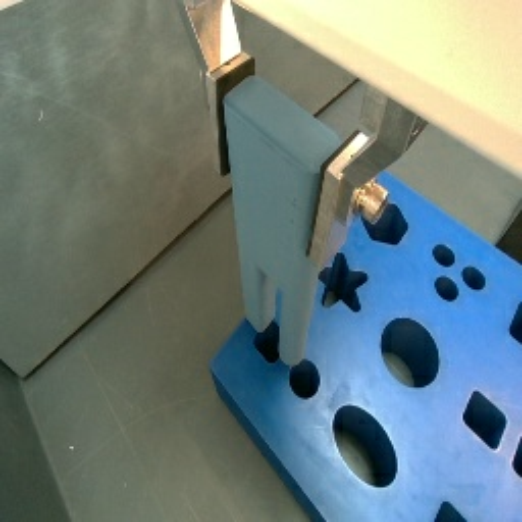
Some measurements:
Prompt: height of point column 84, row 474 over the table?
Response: roughly 0.0 cm

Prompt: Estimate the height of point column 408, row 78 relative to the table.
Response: roughly 24.2 cm

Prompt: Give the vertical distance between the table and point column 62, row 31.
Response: roughly 14.1 cm

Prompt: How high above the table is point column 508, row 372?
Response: roughly 4.8 cm

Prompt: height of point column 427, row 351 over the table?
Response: roughly 3.5 cm

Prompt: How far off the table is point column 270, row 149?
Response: roughly 19.9 cm

